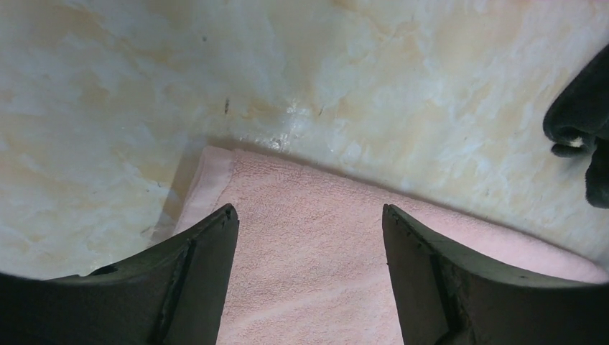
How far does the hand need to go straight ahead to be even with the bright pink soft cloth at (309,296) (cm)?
0.6
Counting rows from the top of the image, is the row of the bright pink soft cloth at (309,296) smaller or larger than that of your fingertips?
larger
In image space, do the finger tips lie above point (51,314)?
yes
